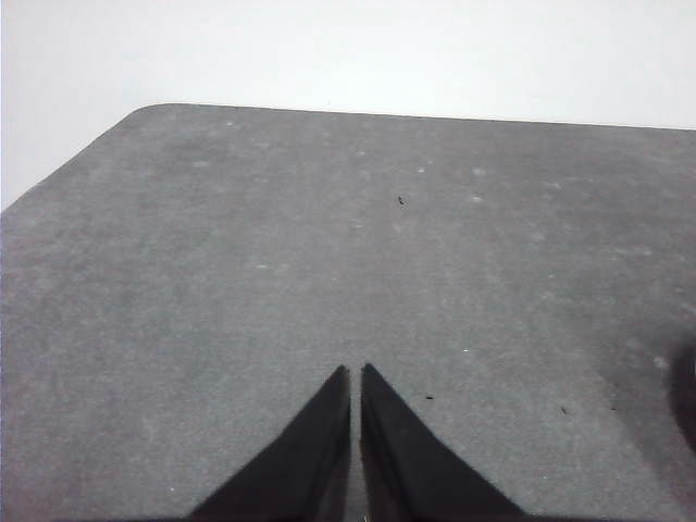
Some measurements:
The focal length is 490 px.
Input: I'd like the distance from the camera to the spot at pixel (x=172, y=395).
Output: 26 cm.
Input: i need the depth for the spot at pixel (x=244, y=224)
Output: 42 cm.
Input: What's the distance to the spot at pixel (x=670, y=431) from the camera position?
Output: 26 cm.
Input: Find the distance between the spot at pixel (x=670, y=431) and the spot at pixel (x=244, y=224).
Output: 33 cm.
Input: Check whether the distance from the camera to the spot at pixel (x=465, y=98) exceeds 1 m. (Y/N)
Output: N.
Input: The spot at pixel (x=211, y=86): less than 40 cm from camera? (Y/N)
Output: N.
